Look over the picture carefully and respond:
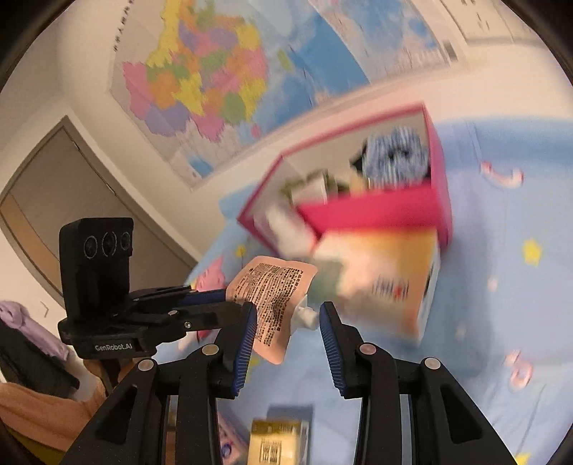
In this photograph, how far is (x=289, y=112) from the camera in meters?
0.362

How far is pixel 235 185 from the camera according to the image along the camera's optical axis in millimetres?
653

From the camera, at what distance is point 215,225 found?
3.292ft

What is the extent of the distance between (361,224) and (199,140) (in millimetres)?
557

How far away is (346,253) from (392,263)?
0.160ft

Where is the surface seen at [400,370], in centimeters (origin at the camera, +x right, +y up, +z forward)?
(4.1, -4.3, 6.5)

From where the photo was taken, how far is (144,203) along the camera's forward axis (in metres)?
1.265

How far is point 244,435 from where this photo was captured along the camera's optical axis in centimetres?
17.7

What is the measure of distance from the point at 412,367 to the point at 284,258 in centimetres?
20.1

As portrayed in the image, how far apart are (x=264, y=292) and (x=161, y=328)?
0.075 meters

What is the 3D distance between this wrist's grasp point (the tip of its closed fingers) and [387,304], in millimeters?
72

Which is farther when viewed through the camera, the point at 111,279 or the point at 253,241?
the point at 253,241

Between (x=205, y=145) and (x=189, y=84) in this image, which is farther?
(x=205, y=145)

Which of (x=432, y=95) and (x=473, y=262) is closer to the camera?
(x=473, y=262)

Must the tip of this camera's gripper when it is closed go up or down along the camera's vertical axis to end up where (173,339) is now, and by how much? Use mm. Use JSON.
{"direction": "down", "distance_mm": 21}

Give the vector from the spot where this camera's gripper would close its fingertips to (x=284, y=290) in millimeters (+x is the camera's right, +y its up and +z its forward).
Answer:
(-3, 11, 12)

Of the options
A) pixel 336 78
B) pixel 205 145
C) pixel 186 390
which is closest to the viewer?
pixel 186 390

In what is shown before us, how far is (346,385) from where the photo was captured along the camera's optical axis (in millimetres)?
64

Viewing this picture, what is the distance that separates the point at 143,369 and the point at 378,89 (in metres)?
0.398

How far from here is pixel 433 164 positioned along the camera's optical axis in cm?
14.6

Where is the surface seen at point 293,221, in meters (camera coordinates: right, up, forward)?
(0.006, 0.032, 0.232)

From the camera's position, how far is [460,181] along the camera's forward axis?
0.222 meters

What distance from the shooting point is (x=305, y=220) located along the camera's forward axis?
9.85 inches

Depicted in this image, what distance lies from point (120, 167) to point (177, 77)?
1089 mm

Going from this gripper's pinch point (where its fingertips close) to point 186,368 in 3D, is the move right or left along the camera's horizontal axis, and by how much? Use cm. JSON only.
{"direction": "left", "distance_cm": 3.7}

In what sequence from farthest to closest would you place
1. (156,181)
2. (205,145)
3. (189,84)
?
(156,181) → (205,145) → (189,84)

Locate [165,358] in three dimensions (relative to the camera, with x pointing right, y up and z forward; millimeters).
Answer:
(-261, -229, 380)
